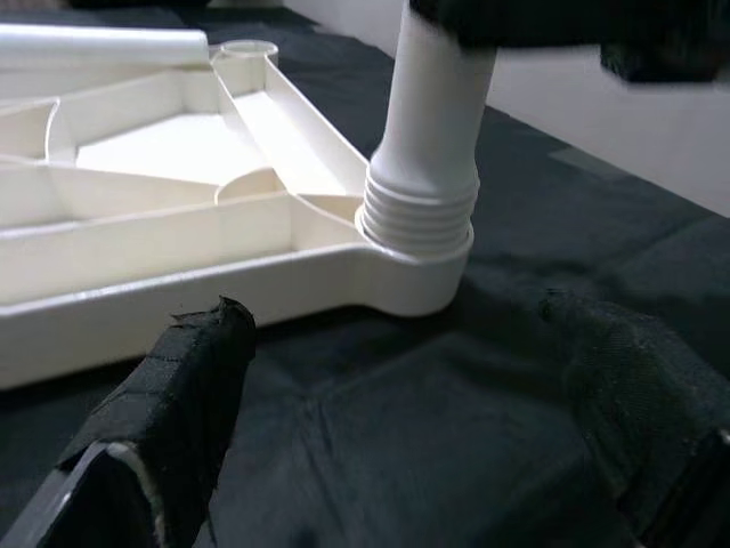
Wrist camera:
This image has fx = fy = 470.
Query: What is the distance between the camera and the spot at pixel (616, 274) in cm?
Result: 27.0
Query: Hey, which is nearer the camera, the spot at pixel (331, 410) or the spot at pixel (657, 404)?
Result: spot at pixel (657, 404)
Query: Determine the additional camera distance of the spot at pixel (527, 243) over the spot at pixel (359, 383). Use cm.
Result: 9.2
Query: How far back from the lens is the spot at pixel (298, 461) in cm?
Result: 16.8
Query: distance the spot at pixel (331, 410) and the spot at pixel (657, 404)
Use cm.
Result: 13.7
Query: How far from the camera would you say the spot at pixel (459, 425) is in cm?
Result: 18.5
